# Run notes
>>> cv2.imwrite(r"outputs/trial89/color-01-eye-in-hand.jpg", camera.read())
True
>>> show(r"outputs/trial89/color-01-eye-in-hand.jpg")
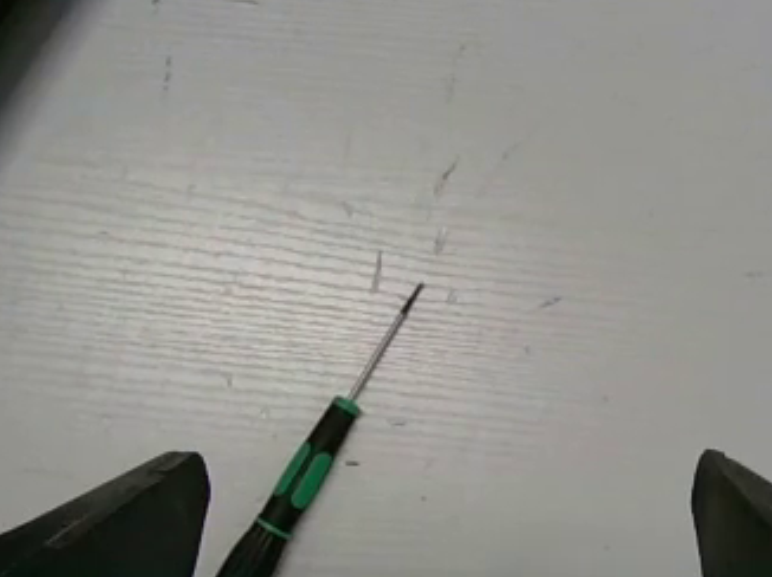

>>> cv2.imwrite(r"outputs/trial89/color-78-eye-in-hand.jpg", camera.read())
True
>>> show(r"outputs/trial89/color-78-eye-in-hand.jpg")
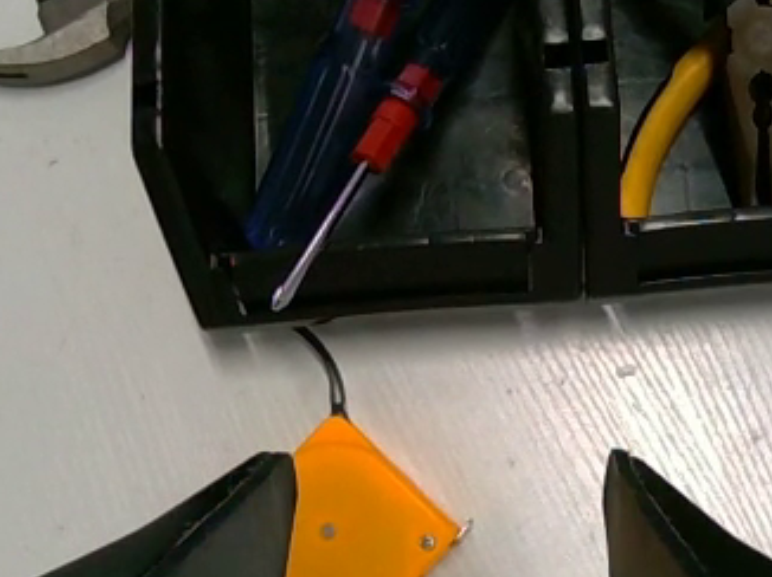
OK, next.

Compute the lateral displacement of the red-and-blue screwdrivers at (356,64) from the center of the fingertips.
3.6 cm left
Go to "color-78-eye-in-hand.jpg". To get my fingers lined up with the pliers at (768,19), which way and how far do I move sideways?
9.1 cm right
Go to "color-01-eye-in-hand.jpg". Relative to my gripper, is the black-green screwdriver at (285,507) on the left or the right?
Left
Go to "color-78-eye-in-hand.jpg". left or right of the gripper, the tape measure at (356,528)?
Left
